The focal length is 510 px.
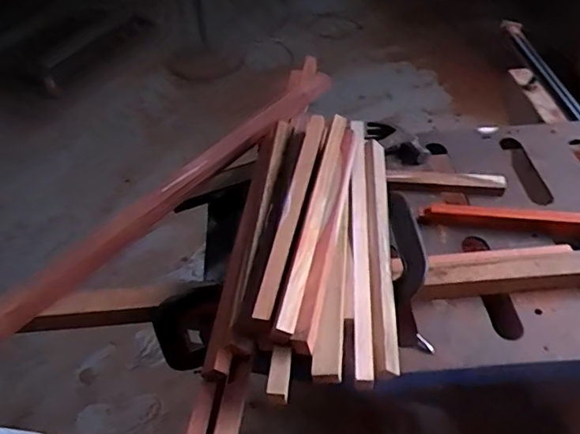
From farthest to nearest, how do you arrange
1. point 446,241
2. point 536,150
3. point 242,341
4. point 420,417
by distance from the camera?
point 420,417 > point 536,150 > point 446,241 > point 242,341

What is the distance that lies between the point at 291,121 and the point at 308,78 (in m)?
0.124

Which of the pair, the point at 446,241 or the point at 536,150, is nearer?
the point at 446,241

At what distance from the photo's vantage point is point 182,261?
6.039 ft

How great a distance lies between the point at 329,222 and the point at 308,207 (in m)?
0.034

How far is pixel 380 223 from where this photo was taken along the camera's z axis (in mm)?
751

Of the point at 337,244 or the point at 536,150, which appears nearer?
the point at 337,244

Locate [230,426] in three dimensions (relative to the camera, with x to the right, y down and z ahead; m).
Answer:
(-0.066, 0.232, 0.564)

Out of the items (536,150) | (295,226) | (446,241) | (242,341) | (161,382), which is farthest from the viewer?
(161,382)

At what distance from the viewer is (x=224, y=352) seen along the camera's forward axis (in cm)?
59.0

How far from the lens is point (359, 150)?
0.790m

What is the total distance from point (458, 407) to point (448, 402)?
0.027 m

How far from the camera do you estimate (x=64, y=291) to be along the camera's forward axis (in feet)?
2.366

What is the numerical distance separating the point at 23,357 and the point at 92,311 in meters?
0.960

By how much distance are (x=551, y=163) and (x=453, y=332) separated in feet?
1.464

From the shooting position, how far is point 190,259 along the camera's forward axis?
5.979 feet

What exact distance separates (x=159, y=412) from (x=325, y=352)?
1.040m

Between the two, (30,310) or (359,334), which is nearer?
(359,334)

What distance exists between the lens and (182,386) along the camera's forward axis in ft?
5.208

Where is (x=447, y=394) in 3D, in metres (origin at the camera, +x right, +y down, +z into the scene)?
(0.410, 0.464, 1.325)

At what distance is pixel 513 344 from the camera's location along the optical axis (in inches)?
27.01

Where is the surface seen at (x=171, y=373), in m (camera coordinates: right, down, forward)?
(-0.362, 0.481, 1.561)

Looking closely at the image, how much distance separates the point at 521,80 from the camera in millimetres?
1387
